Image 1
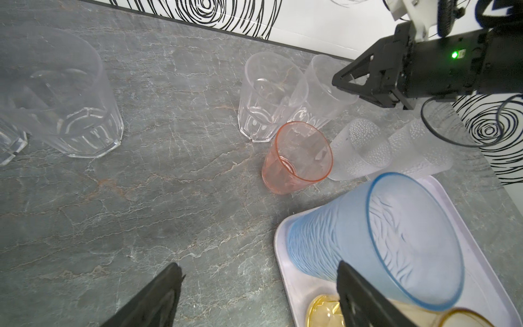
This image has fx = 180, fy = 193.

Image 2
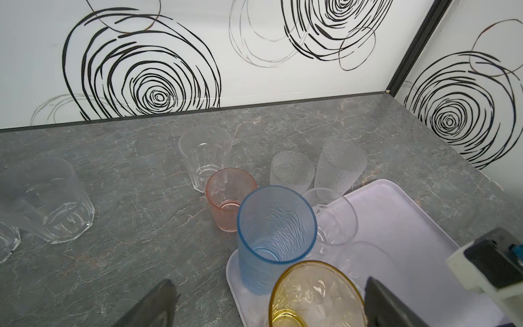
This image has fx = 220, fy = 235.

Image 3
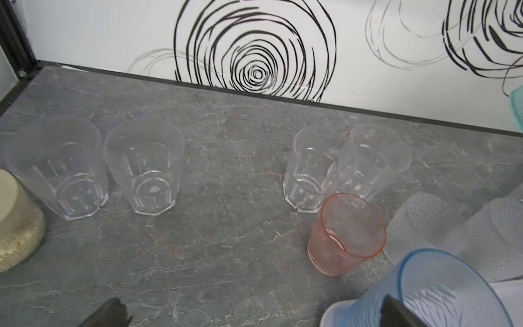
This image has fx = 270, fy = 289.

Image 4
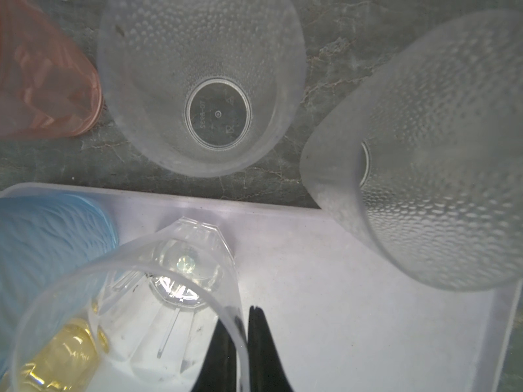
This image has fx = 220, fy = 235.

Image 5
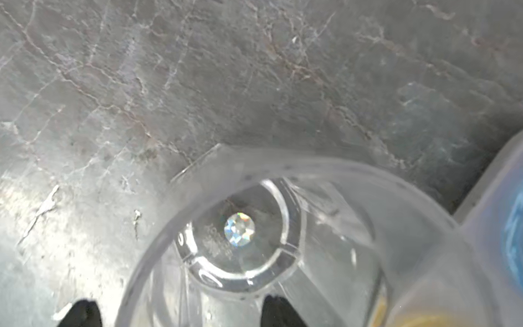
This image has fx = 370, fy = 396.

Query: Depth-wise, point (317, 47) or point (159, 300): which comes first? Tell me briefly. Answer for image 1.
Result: Point (159, 300) is in front.
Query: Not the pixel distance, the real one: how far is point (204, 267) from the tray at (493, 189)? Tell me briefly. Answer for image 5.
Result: Around 12.5 cm, point to point.
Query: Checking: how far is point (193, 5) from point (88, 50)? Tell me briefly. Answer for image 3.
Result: It comes to 22.3 cm.
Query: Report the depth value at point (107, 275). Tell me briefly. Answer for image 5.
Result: Looks like 16.4 cm.
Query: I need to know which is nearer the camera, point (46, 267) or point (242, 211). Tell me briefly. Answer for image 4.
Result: Pretty sure it's point (46, 267).
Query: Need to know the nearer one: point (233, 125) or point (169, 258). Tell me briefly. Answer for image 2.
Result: Pretty sure it's point (169, 258).
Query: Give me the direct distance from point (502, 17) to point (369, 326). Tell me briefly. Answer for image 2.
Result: roughly 77.4 cm
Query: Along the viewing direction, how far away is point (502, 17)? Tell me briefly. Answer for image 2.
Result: It's roughly 49.7 cm from the lens.
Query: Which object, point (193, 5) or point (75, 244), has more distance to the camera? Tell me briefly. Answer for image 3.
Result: Point (193, 5).
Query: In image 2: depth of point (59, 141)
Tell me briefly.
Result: About 44.5 cm from the camera.
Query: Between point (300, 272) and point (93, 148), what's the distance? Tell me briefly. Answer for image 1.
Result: That's roughly 27.1 cm.
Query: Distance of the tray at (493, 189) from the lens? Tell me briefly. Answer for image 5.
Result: It's about 18.4 cm away.
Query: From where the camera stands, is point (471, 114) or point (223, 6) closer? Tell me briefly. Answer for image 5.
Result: Point (223, 6), I think.
